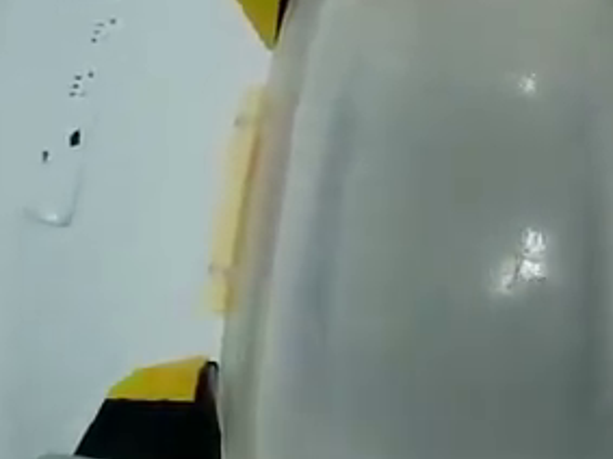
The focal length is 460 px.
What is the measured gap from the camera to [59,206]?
270mm

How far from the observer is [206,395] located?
0.323 feet

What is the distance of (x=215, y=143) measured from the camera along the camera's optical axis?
0.224 metres

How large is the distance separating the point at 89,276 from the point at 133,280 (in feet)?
0.126

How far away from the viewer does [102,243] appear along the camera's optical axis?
245 mm

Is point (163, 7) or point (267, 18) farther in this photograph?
point (163, 7)

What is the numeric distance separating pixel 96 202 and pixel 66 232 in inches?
1.33

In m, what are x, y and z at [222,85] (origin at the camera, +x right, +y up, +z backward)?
(-0.047, 0.072, -0.231)

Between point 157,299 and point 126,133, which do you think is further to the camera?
point 126,133

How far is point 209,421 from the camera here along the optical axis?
94 millimetres

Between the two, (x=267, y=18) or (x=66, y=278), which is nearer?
(x=267, y=18)

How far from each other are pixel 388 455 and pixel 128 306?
0.171m

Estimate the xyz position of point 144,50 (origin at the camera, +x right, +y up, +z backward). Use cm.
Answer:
(-11.0, 10.6, -26.6)

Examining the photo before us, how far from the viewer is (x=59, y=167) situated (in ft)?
0.913

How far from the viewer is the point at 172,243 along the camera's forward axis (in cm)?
22.3

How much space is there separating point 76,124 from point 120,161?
63mm

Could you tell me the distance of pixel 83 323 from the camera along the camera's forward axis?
0.242 metres
